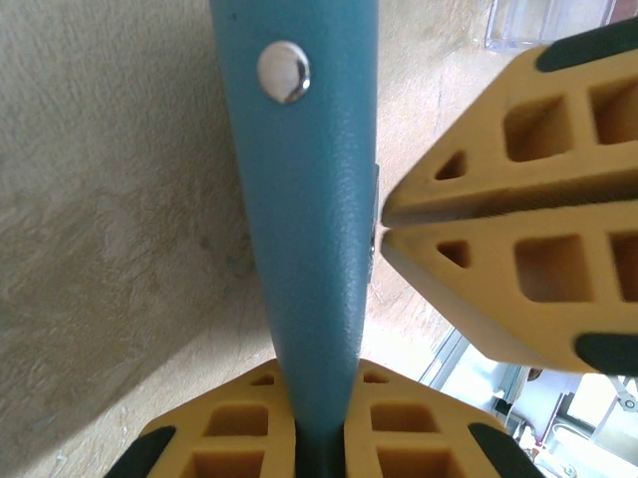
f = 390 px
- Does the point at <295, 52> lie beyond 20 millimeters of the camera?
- Yes.
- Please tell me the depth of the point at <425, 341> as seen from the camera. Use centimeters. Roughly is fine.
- Approx. 27 centimeters.
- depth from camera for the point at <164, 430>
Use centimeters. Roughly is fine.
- Approx. 6 centimeters.
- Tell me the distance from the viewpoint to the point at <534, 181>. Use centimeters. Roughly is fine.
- Approx. 6 centimeters.
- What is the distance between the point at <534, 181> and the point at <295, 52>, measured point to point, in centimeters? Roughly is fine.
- Approx. 5 centimeters.
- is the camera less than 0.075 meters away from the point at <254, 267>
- No.
